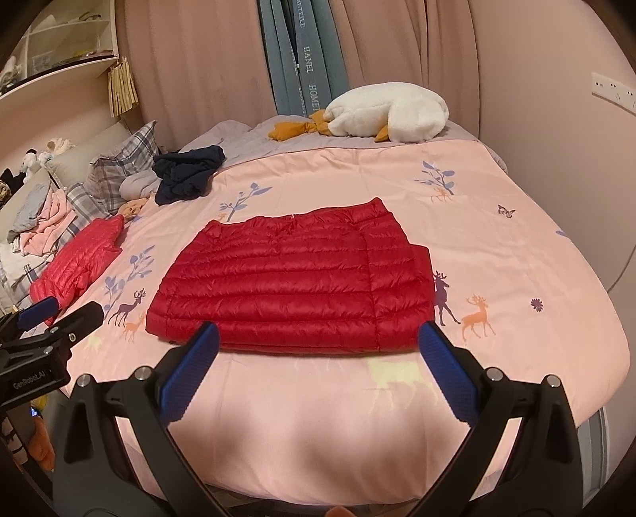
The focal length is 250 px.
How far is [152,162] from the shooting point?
1.165m

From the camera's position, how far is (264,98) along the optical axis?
1259 mm

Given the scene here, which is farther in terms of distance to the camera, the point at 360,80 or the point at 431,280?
the point at 360,80

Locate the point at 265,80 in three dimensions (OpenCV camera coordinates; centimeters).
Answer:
(-31.9, -102.6, 117.2)

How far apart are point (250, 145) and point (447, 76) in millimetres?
1218

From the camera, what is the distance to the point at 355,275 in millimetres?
324

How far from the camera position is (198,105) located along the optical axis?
4.130 ft

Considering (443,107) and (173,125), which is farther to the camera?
(173,125)

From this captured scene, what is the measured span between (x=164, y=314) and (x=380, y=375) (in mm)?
341

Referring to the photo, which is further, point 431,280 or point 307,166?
point 307,166

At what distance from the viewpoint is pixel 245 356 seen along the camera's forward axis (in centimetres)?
32.1

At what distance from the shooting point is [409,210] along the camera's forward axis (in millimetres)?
527

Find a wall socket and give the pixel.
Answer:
[612, 90]

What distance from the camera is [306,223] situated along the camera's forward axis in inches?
18.32

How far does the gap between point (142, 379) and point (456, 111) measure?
171.2cm

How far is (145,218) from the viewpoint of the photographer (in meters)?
0.763

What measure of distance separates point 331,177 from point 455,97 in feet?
3.737

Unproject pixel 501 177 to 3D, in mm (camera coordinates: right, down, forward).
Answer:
(564, -231, 576)
